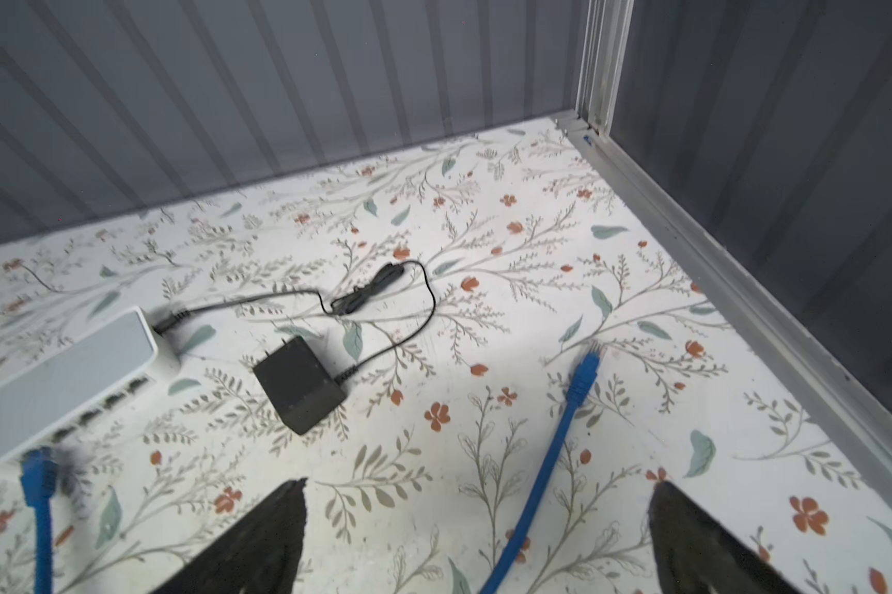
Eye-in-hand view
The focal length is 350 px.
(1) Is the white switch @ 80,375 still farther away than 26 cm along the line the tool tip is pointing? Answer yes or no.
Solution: no
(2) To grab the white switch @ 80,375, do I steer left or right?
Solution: left
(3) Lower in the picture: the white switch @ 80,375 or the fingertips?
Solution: the fingertips
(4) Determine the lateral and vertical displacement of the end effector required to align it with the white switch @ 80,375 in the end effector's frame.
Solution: 28.0 cm left, 6.8 cm down
